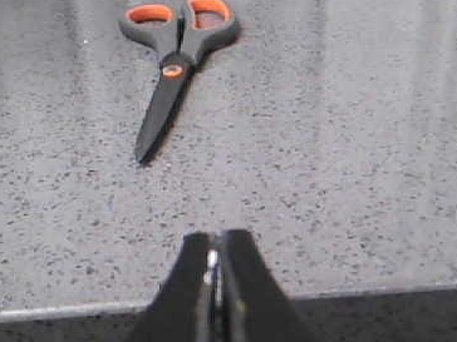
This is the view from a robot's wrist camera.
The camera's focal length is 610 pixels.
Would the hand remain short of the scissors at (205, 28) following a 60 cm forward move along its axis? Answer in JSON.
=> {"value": false}
